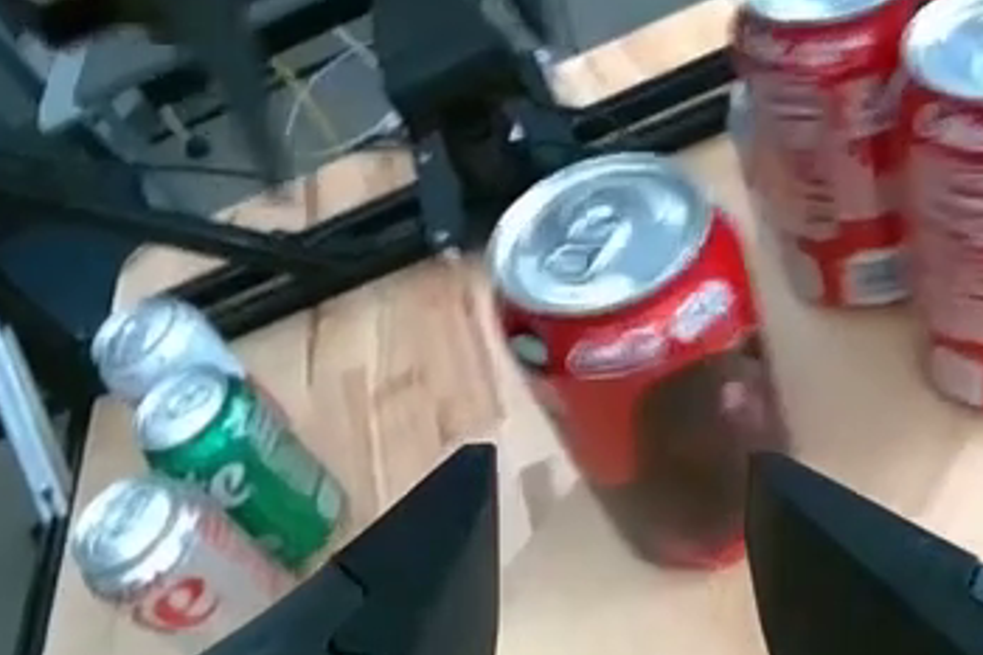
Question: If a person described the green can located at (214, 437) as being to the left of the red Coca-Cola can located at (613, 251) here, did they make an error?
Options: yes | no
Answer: no

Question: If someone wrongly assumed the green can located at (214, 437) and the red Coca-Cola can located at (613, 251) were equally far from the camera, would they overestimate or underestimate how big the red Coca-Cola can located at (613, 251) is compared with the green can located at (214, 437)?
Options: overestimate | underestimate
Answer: overestimate

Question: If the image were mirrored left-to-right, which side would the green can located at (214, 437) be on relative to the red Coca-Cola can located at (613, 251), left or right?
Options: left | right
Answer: right

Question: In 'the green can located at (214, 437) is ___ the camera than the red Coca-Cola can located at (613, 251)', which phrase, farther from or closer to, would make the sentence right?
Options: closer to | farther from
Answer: farther from

